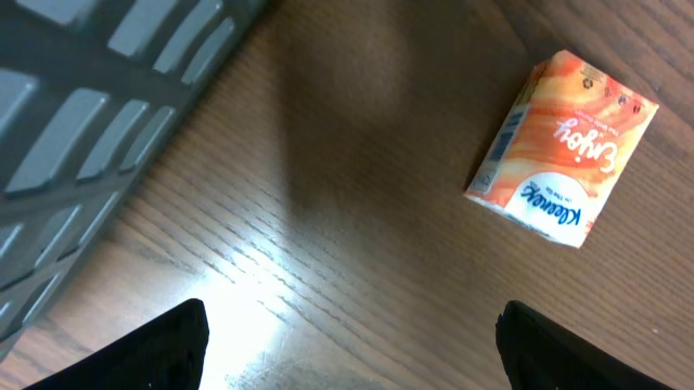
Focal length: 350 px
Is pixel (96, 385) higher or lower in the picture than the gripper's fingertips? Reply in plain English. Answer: Pixel (96, 385) is lower in the picture.
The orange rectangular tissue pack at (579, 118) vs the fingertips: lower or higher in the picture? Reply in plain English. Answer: The orange rectangular tissue pack at (579, 118) is higher in the picture.
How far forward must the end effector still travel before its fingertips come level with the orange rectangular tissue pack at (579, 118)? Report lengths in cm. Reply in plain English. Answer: The gripper's remaining advance to be level with the orange rectangular tissue pack at (579, 118) is 8.2 centimetres.
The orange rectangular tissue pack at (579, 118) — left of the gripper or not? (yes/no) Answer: no
